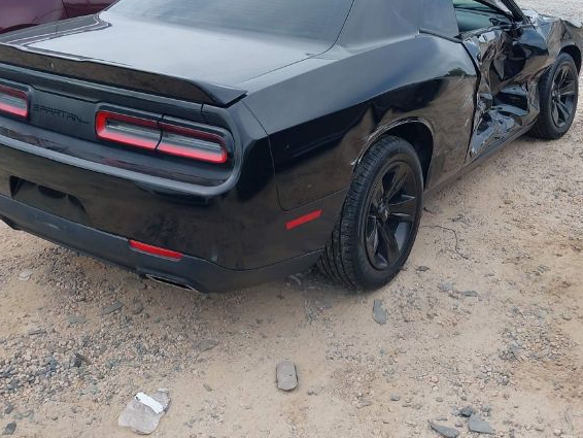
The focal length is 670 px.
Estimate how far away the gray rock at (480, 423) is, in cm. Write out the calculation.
Edge pixels: (467, 424), (494, 429)
Actual size ~ 10.3 cm
Apparent size = sqrt((494 - 467)**2 + (429 - 424)**2) = 27 px
Depth = focal length * actual size / apparent size = 670 * 10.3 / 27 = 255.6 cm
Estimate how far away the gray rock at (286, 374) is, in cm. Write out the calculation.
Edge pixels: (286, 360), (286, 392)
Actual size ~ 13.0 cm
Apparent size = 392 - 360 = 32 px
Depth = focal length * actual size / apparent size = 670 * 13.0 / 32 = 272.2 cm
